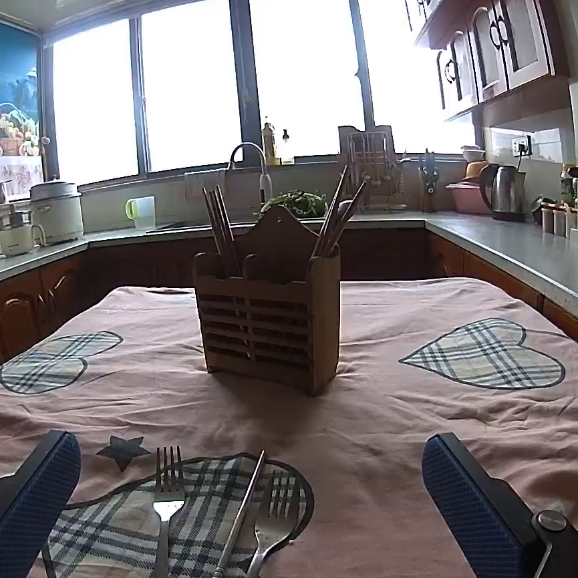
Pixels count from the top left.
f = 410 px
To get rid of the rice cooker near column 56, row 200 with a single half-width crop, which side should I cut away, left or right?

Left

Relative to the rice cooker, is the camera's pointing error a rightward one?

Yes

